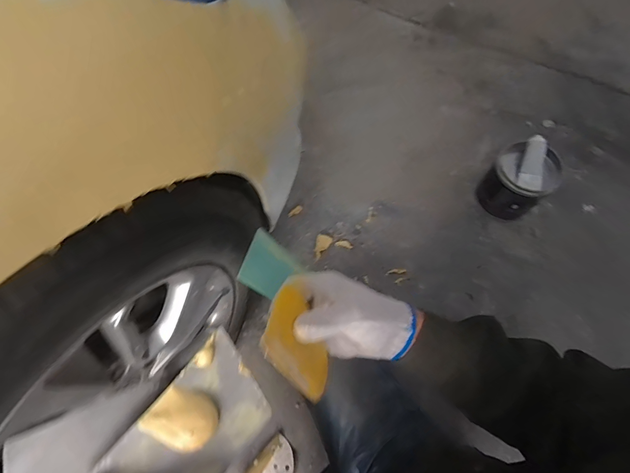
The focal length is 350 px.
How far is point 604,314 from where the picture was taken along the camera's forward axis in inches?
34.26

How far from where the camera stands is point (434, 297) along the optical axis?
0.91 metres

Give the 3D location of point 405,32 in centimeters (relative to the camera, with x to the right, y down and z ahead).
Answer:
(30.8, -69.5, 120.3)

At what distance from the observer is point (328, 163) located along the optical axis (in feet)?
3.51

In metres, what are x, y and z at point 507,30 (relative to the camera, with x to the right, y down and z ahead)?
(0.683, -0.730, 1.254)

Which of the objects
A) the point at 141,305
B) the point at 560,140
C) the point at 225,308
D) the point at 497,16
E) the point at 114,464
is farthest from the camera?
the point at 497,16

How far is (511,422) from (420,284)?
564 millimetres

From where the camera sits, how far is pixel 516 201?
0.86 meters

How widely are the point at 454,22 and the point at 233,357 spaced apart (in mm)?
1479

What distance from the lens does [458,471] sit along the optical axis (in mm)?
389

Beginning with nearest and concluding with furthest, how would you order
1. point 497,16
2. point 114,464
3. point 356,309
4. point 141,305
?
point 114,464 < point 356,309 < point 141,305 < point 497,16

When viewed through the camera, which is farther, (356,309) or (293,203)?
(293,203)

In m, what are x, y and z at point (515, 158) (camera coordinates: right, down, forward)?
(0.496, -0.193, 0.872)

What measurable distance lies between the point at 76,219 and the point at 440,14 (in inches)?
57.75

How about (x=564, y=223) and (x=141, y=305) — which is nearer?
(x=141, y=305)

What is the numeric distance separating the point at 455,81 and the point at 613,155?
50.5 cm

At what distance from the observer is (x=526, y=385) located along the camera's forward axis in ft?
1.13

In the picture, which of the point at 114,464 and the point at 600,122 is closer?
the point at 114,464

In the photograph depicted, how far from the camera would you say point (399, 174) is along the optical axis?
3.463ft

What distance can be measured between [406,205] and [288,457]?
2.235 ft

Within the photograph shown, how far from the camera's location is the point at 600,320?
862 mm

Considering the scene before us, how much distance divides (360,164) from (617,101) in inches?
32.08

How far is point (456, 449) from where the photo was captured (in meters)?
0.47
